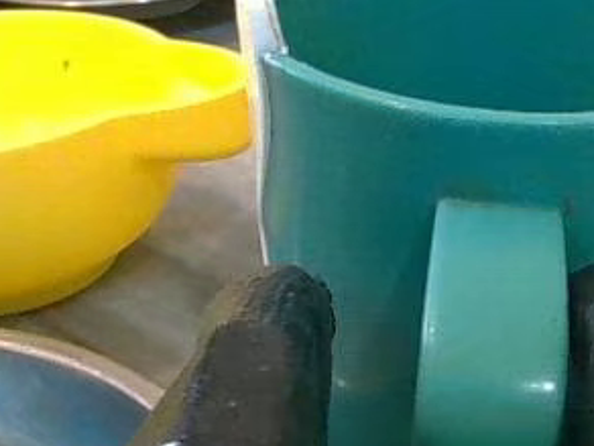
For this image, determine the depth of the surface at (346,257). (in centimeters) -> ~11.8 centimetres
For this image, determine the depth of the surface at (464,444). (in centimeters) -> ~7.7 centimetres
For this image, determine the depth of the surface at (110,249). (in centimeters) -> ~22.6 centimetres
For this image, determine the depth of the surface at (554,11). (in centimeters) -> ~16.7 centimetres
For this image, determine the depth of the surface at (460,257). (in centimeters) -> ~8.9 centimetres
